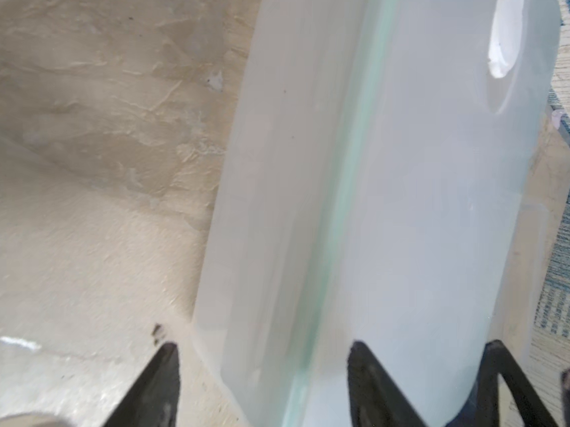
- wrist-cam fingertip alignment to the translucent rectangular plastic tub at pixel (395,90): Right by 38 millimetres, up by 62 millimetres.
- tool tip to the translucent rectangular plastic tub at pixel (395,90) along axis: 35 millimetres.
